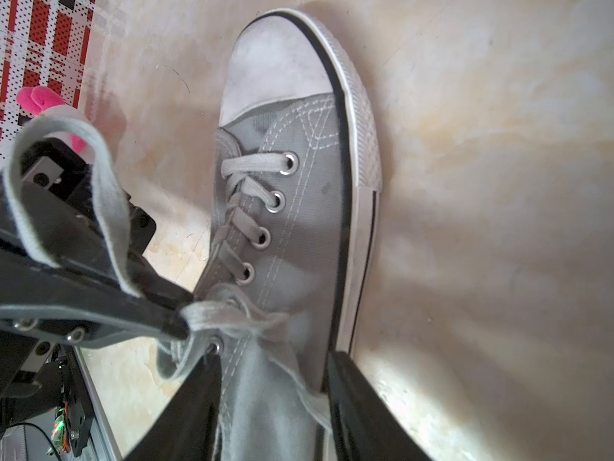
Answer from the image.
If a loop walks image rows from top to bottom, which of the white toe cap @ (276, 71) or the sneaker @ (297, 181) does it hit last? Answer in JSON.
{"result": "the sneaker"}
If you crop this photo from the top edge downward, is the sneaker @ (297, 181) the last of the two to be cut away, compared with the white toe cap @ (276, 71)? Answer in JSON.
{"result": "yes"}
